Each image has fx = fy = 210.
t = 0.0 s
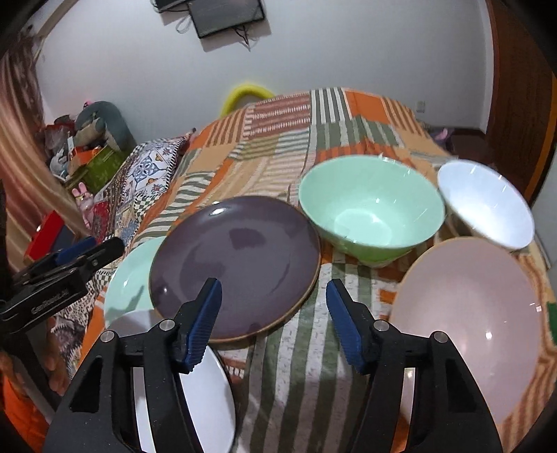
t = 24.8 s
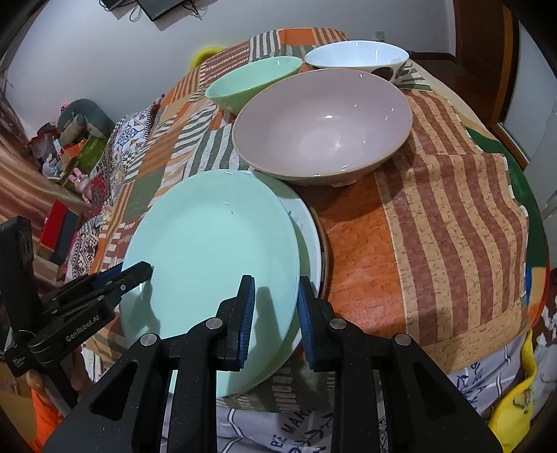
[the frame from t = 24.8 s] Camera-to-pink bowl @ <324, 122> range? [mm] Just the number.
201
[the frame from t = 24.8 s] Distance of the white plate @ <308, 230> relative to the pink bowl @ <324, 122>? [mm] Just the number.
134
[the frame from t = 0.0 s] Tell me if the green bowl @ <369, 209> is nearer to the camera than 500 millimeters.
yes
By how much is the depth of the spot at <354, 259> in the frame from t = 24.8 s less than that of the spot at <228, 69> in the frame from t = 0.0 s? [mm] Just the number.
877
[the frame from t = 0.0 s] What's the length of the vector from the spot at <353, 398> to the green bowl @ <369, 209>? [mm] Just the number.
196
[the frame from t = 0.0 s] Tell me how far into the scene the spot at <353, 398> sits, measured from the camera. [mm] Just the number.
114
